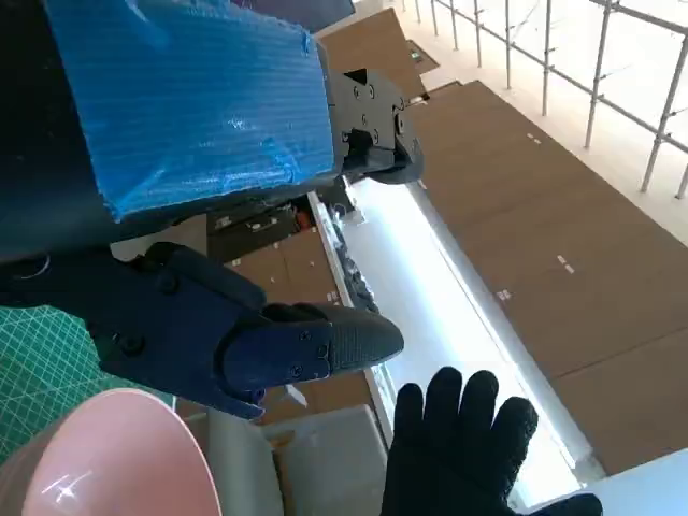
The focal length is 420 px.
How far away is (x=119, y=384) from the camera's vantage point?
1.436ft

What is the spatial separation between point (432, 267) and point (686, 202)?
5.057ft

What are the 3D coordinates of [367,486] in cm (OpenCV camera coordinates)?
(8.6, 79.4, 147.3)

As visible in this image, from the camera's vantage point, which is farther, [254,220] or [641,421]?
[254,220]

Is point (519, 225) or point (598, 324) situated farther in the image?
point (519, 225)

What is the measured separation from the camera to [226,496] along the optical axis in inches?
46.32

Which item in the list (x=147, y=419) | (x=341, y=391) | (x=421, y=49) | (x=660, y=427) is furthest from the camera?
(x=421, y=49)

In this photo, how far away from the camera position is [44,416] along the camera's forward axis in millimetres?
334

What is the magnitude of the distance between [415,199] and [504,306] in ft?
3.765

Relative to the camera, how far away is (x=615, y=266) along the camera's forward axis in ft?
6.586

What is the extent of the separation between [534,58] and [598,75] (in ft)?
2.213

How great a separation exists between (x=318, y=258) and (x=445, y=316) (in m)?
0.832

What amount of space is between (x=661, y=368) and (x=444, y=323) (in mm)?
1033

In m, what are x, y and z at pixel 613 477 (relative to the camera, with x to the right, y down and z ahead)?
(0.559, 0.449, 0.862)

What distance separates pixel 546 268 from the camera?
2128 millimetres

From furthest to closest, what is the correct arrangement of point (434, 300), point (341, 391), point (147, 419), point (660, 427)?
1. point (434, 300)
2. point (341, 391)
3. point (660, 427)
4. point (147, 419)

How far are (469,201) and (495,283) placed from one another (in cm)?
65.9

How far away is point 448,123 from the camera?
324.5cm

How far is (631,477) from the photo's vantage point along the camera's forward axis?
851 millimetres

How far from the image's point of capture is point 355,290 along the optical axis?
8.720 feet

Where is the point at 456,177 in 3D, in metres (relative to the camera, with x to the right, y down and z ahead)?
(0.756, -0.551, 2.804)

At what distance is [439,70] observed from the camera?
170.15 inches

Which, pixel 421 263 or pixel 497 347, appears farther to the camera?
pixel 421 263
